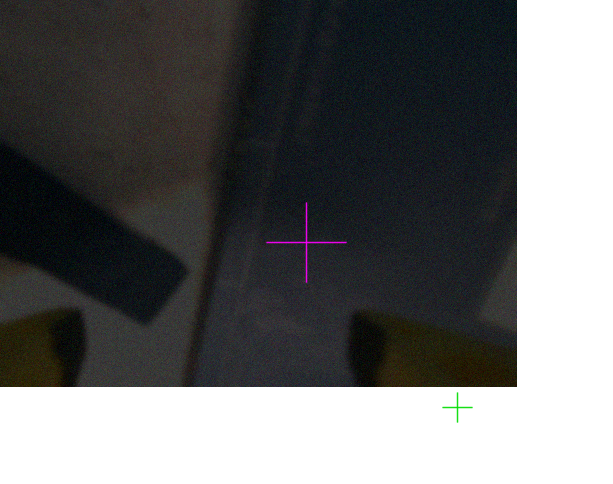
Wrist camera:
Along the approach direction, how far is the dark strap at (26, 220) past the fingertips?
around 2.0 centimeters
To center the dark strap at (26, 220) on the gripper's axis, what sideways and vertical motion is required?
5.2 centimeters left, 1.8 centimeters up
